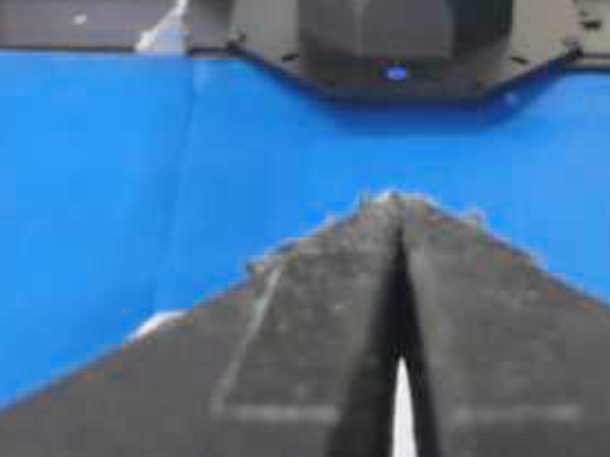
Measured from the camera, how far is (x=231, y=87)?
2.523 feet

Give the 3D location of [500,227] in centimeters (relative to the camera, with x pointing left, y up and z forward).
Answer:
(-9.0, 0.0, 65.9)

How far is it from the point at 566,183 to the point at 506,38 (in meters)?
0.112

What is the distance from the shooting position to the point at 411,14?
726mm

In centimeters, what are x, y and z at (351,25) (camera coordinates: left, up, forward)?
(-2.4, 10.4, 73.9)

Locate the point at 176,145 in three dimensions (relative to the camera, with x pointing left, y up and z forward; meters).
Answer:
(0.064, 0.041, 0.721)

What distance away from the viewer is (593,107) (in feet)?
2.463

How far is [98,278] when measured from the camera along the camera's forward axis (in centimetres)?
62.7

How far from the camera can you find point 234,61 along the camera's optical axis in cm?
79.2

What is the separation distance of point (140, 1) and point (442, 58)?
0.715 feet

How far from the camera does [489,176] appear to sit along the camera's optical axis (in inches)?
27.32

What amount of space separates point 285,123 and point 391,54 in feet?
0.216

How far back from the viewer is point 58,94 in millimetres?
763

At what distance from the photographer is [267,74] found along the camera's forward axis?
0.778 metres

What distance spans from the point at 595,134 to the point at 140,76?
24.4 cm

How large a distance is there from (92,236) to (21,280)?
0.042 m

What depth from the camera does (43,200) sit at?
67.9cm

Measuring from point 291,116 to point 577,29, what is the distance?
0.567ft
